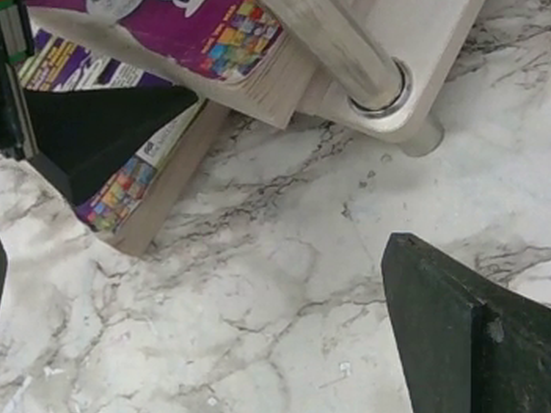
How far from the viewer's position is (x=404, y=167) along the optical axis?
1.226 feet

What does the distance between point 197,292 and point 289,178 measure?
0.09 metres

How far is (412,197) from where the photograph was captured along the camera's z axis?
367mm

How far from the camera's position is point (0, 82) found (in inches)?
9.65

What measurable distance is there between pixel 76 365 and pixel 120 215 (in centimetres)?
10.7

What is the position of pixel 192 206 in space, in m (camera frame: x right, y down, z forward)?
(-0.054, 0.000, 0.435)

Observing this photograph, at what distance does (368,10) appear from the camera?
1.082 ft

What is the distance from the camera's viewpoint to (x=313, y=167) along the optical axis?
0.40 m

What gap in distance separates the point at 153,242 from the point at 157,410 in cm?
10.4

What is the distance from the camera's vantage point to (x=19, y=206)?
51.4 cm

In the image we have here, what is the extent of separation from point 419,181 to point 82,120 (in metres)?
0.18

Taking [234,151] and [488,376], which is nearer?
[488,376]

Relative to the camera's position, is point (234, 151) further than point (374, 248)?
Yes

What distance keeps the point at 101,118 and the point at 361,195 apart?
149mm

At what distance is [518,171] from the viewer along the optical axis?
1.129 feet

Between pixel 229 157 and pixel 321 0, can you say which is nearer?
pixel 321 0

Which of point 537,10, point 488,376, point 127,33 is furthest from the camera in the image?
point 537,10

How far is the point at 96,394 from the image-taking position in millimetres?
431

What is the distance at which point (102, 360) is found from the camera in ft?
1.43

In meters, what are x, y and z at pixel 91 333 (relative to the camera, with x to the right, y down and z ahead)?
(-0.122, 0.084, 0.447)

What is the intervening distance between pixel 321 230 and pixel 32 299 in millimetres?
227

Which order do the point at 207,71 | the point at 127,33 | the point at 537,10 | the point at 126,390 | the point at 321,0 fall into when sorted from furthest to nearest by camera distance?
the point at 126,390, the point at 537,10, the point at 127,33, the point at 207,71, the point at 321,0

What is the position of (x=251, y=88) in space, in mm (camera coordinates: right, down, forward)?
(-10, -49, 280)
